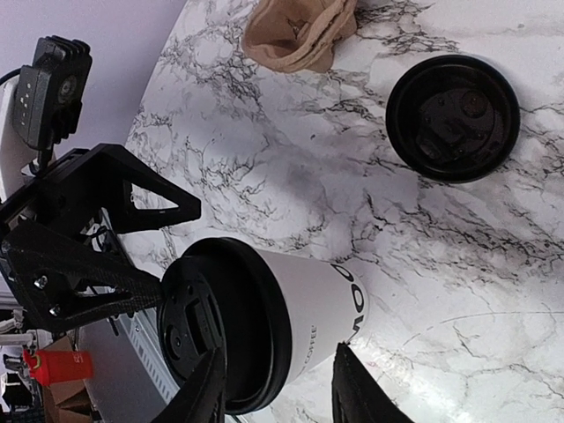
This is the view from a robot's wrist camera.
[request] Tell me the sideways offset of the black lid at <453, 119> relative to the end effector.
[reply] Looks like 12.0 cm right.
[request] How far ahead, along the approach direction, is the black lid at <453, 119> from the gripper fingers?
[reply] 12.2 cm more.
